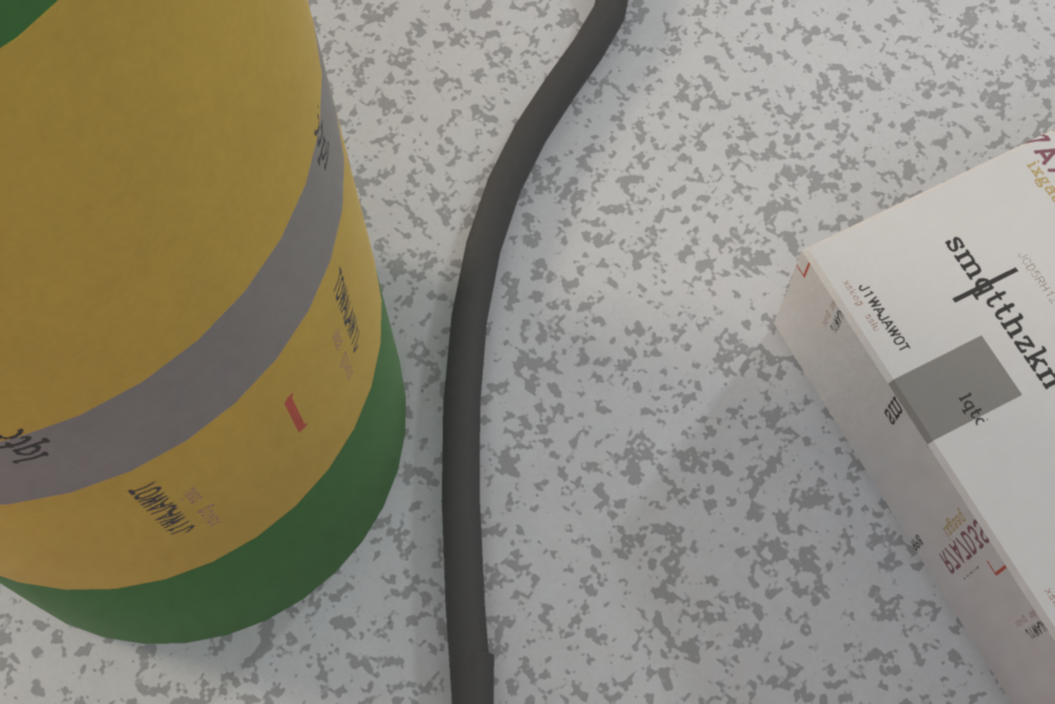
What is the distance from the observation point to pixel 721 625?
227 mm

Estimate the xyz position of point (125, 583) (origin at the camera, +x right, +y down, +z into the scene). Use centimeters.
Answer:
(-5.3, 3.1, 18.8)

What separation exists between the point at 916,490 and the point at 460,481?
0.235 ft

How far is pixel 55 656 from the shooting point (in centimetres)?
22.6

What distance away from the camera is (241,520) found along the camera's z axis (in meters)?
0.184

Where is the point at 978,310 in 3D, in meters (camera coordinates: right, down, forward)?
(0.068, -0.006, 0.214)

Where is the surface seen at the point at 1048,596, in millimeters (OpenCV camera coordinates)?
(73, 34, 198)

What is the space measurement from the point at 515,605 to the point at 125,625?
60mm

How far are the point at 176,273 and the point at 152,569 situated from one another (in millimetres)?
69

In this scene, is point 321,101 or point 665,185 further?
point 665,185

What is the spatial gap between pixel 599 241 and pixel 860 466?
6.0cm

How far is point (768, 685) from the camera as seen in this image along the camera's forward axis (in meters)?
0.223

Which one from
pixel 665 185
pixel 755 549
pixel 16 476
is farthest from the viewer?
pixel 665 185

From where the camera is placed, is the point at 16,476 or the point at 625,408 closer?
the point at 16,476

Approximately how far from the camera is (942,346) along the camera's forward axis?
21.2 centimetres

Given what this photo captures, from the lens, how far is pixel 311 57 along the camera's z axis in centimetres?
14.4

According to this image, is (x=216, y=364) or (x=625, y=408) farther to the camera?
(x=625, y=408)

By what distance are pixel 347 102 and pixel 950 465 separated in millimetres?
128

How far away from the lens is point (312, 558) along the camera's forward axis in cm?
21.7

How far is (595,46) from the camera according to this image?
0.857 ft

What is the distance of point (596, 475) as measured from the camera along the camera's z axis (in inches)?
9.32

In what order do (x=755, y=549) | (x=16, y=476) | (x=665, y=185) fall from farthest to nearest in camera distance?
(x=665, y=185), (x=755, y=549), (x=16, y=476)

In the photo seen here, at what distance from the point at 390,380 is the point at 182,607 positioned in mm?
45
